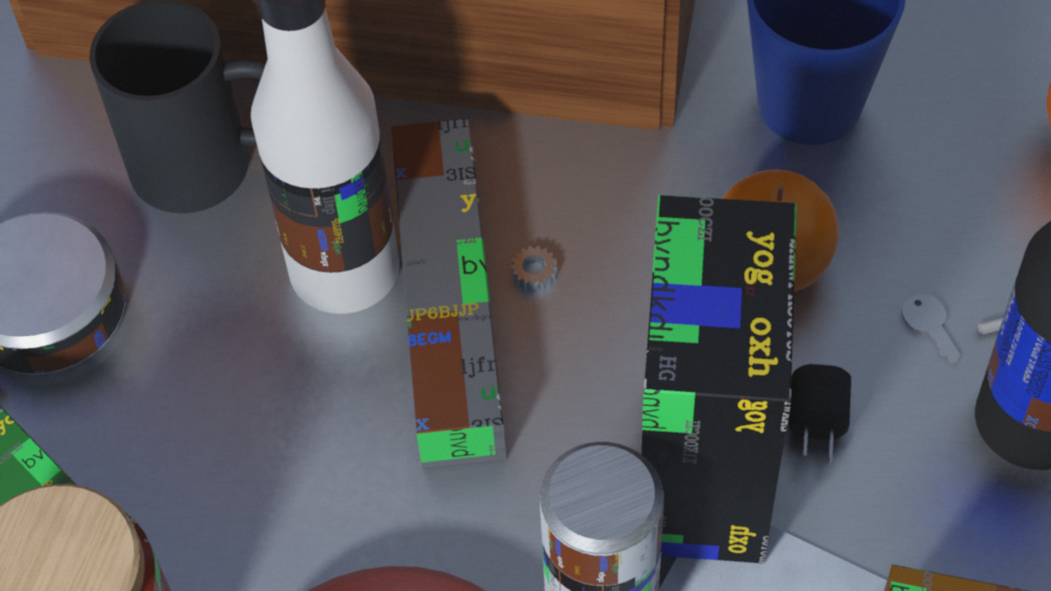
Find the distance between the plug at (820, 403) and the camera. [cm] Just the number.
98.3
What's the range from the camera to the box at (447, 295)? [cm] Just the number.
101.2
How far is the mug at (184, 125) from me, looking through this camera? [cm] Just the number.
103.0
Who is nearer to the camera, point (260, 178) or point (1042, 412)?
point (1042, 412)
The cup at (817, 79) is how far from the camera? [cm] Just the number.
104.0
